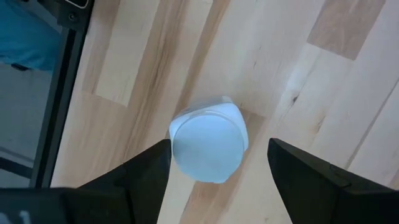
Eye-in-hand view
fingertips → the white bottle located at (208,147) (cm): 0.7
